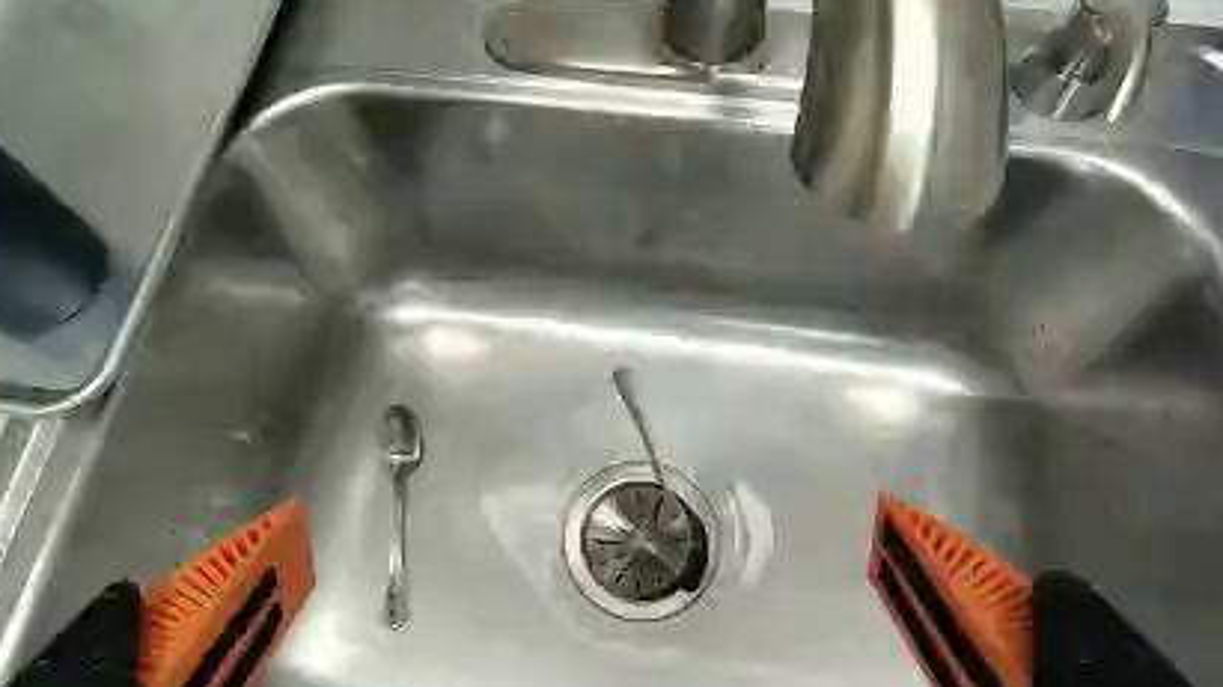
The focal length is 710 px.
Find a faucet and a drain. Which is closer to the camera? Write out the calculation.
Faucet: at (903, 87), depth: about 16.4 cm
Drain: at (638, 545), depth: about 52.6 cm
Compare the depths: 16.4 < 52.6
Answer: faucet
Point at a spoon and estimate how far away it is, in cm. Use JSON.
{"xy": [400, 435], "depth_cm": 54.4}
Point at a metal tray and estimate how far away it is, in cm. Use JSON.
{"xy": [96, 34], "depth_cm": 44.4}
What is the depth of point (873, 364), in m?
0.547
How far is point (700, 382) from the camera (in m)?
0.561
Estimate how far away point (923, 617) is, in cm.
15.2
